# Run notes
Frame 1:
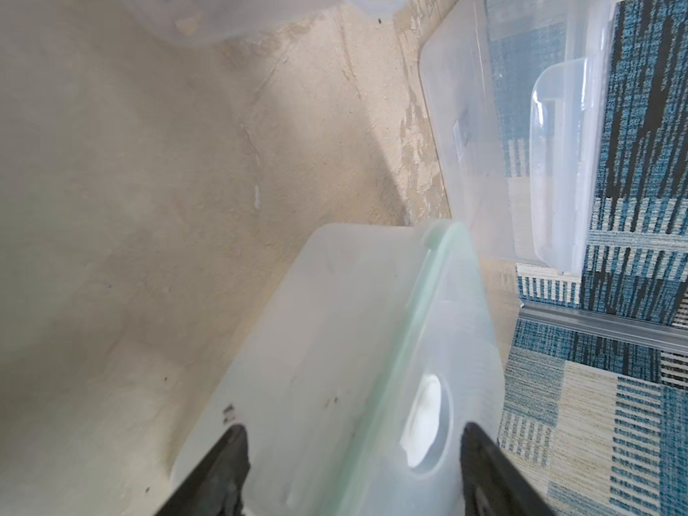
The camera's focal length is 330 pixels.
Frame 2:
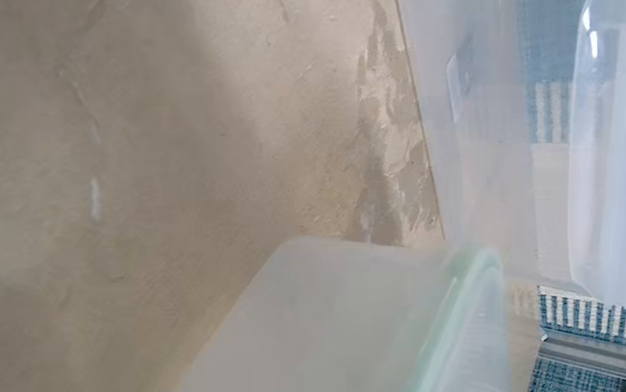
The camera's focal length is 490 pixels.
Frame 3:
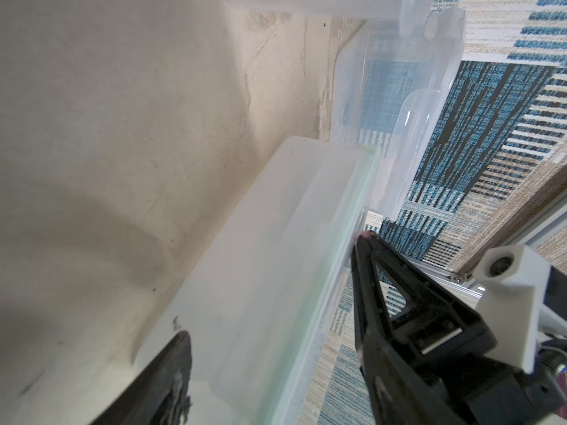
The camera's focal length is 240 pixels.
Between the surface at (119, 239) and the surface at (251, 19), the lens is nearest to the surface at (119, 239).
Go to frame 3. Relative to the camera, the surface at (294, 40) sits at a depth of 6.4 inches.
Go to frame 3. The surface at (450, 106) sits 16.6 inches from the camera.
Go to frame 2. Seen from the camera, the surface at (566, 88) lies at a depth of 8.0 inches.
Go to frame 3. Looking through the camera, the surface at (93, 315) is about 3.5 inches away.
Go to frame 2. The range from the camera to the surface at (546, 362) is 28.4 inches.
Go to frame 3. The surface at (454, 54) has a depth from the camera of 7.7 inches.
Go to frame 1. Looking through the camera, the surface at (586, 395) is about 23.8 inches away.
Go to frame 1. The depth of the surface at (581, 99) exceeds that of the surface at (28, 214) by 3.7 inches.
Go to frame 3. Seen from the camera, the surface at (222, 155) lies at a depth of 5.0 inches.
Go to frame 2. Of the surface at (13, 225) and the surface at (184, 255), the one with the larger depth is the surface at (184, 255).
